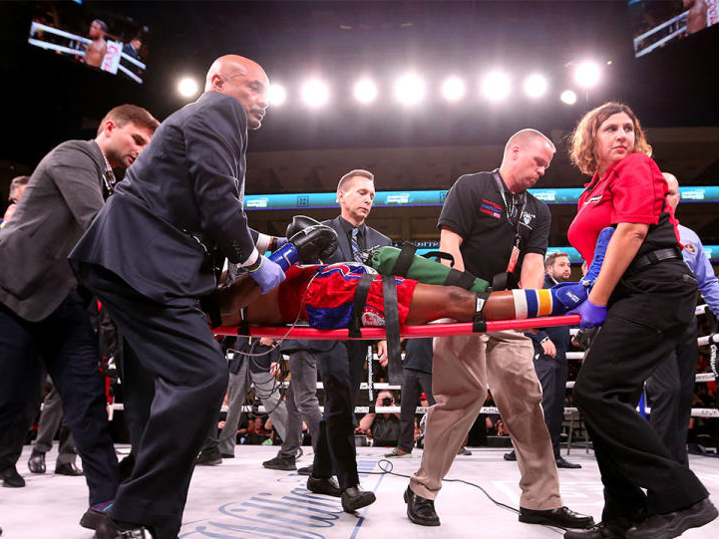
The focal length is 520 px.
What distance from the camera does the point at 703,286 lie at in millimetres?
3264

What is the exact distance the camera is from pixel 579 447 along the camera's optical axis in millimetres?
5663

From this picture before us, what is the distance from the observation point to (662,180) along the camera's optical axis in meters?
1.72

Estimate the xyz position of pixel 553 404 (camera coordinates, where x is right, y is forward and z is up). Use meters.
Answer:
(1.48, 3.99, -1.03)

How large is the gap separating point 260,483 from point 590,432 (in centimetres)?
197

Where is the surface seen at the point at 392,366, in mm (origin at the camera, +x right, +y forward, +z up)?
(110, 1746, -324)

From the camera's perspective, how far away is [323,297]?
1.84m

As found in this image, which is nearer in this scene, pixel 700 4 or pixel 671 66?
pixel 700 4

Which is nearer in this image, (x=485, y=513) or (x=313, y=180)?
(x=485, y=513)

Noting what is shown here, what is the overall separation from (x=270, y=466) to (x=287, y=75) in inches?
272

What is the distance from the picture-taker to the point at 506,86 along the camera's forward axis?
28.1 feet

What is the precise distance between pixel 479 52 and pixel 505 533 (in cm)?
795

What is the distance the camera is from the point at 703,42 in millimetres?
9089

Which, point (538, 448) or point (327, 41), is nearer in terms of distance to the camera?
point (538, 448)

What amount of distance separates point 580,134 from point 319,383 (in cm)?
506

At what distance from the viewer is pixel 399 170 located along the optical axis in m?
12.8

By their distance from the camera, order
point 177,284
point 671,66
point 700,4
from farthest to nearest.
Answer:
point 671,66 > point 700,4 > point 177,284

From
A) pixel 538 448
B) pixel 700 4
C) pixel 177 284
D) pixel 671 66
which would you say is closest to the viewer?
pixel 177 284

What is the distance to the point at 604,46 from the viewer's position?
309 inches

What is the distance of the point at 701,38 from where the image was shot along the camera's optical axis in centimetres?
898

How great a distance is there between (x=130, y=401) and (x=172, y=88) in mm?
8192

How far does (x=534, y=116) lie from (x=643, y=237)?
8375mm

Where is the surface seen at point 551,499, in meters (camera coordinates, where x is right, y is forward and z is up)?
(0.74, 2.01, -0.88)
